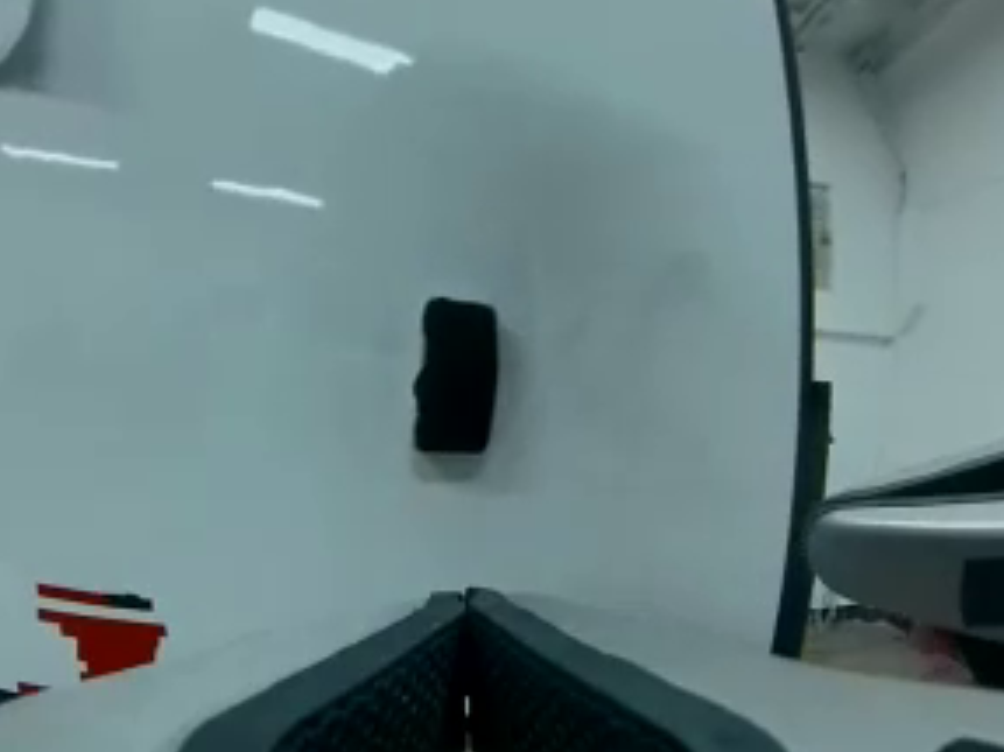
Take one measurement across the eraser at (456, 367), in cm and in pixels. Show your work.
Actual size ≈ 11.8 cm
Opposite edges: (456, 299), (456, 459)
Size in pixels = 459 − 299 = 160 px
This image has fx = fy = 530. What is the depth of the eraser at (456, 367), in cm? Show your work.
Distance = focal length × actual size ÷ size in pixels = 530 × 11.8 ÷ 160 = 39.1 cm
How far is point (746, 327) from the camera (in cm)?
48.1
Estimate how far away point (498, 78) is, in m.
0.437
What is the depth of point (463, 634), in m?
0.099
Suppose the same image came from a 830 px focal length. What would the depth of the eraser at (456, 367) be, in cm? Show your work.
Distance = focal length × actual size ÷ size in pixels = 830 × 11.8 ÷ 160 = 61.2 cm
